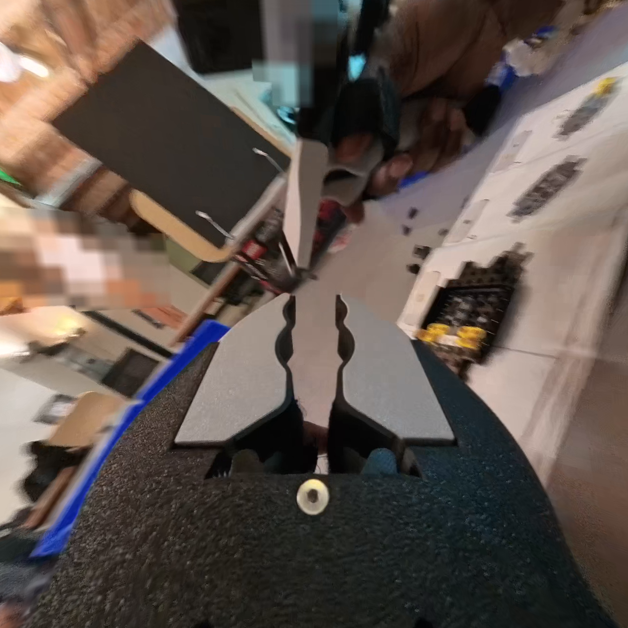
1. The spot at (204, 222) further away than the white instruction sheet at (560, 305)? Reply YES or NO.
YES
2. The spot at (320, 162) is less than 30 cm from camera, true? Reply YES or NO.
YES
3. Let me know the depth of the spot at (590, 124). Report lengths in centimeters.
Roughly 21.3 cm
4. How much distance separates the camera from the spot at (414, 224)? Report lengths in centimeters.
Roughly 33.8 cm
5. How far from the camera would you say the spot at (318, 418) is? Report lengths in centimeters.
Roughly 24.4 cm
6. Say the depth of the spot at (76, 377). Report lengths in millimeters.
Roughly 4473 mm
